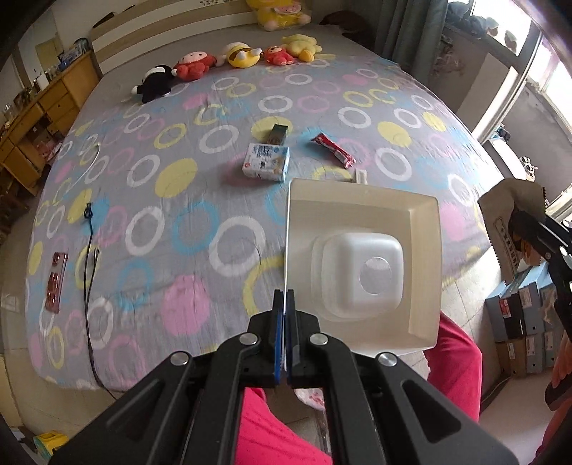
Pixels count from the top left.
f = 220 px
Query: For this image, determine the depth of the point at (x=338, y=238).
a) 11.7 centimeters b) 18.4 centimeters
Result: a) 11.7 centimeters
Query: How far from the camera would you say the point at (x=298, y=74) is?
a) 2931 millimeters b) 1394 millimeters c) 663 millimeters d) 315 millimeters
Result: c) 663 millimeters
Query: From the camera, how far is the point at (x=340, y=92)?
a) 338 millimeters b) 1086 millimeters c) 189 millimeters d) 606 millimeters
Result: d) 606 millimeters
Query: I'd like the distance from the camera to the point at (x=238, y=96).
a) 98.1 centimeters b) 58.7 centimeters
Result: b) 58.7 centimeters
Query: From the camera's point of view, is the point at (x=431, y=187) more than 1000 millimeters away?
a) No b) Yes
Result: a) No
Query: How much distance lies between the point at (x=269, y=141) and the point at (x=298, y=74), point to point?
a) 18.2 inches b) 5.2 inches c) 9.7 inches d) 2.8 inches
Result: a) 18.2 inches
